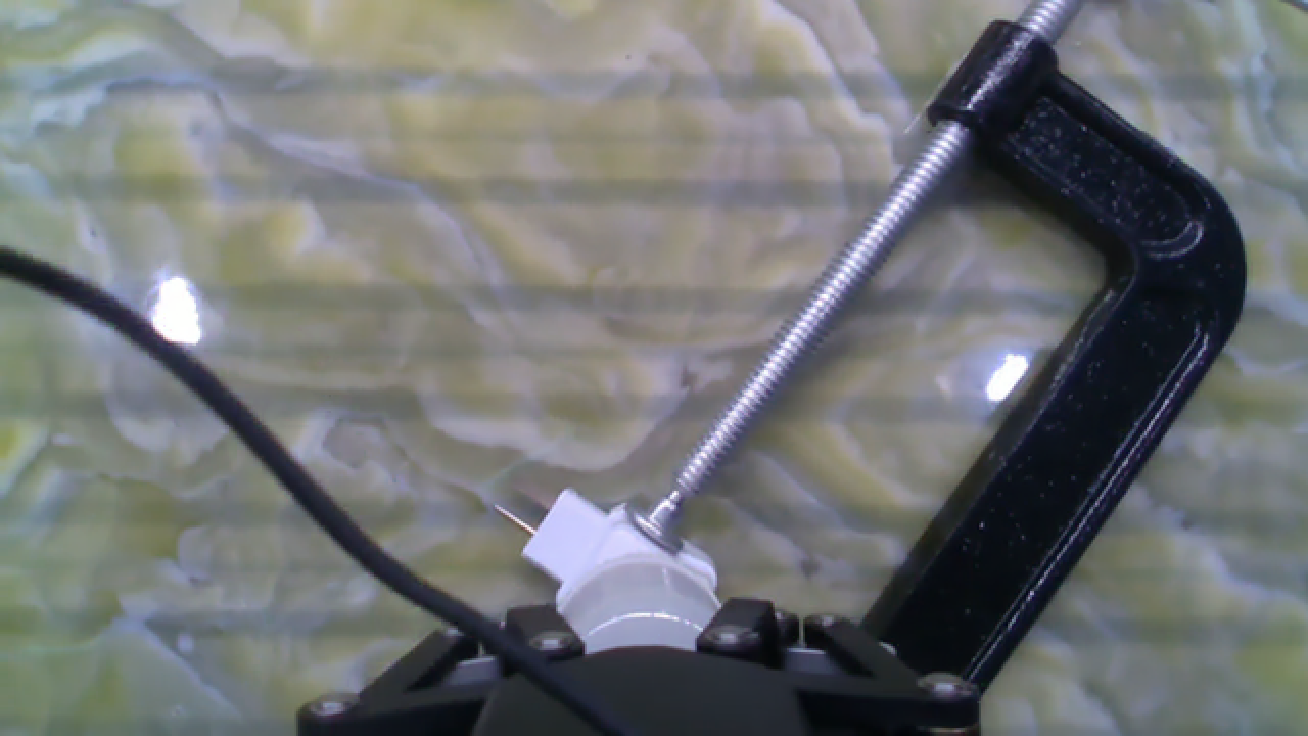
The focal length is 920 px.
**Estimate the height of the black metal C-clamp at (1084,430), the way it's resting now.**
28 mm

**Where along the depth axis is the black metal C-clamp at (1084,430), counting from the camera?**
327 mm

